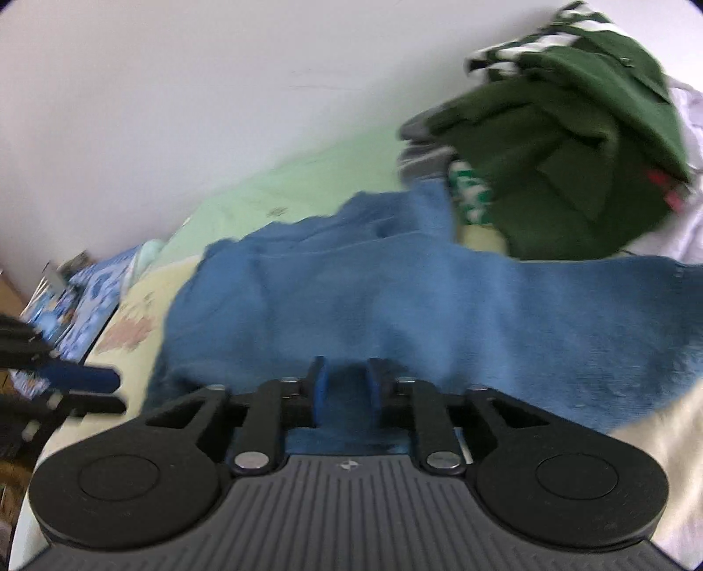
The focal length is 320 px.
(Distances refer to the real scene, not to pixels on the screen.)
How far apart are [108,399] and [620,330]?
280mm

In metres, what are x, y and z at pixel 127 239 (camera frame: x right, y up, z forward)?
(-0.572, 0.127, 0.697)

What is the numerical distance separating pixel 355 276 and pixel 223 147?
1.457 ft

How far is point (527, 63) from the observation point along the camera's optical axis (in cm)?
20.3

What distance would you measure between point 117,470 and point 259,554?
0.032 metres

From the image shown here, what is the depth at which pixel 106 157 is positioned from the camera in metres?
0.522

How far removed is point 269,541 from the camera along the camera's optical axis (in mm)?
36

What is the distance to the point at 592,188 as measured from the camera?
6.61 inches

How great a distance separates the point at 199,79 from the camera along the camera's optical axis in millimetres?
413

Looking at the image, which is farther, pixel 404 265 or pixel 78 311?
pixel 78 311

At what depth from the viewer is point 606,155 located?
5.97 inches

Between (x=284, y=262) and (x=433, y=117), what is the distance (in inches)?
7.74

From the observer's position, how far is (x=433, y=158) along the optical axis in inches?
10.84

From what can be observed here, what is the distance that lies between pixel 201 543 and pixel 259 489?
0.015m

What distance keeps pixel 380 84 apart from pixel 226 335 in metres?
0.397

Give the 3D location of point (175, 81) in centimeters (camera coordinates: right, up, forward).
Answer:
(-29.3, 35.0, 41.5)

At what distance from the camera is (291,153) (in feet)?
1.654

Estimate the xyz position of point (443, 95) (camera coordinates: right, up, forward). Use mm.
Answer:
(134, 276, 395)

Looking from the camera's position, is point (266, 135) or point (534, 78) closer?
point (534, 78)

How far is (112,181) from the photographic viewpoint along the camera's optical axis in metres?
0.570

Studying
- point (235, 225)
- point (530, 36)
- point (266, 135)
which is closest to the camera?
point (530, 36)

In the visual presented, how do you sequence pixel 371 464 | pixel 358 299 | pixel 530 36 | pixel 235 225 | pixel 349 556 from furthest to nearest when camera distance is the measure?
1. pixel 235 225
2. pixel 530 36
3. pixel 358 299
4. pixel 371 464
5. pixel 349 556

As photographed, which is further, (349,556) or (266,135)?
(266,135)
